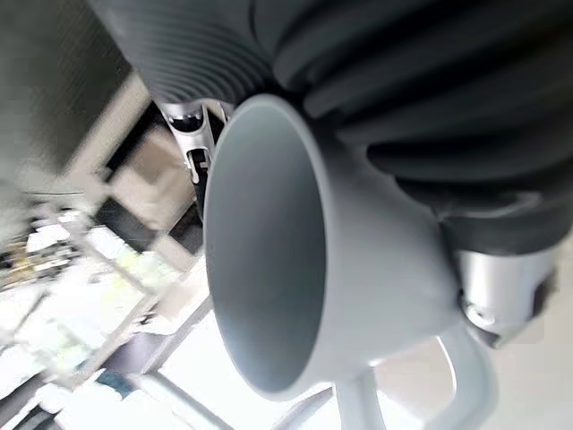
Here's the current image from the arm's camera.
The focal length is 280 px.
Measured in 3D, the distance from pixel (x=511, y=297) to pixel (x=464, y=86) is 5.7 centimeters.
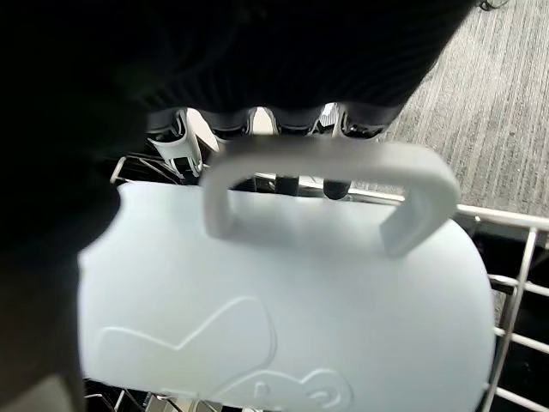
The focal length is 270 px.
Measured in 3D, the distance from pixel (x=208, y=202) to pixel (x=367, y=180) is 4.6 centimeters.
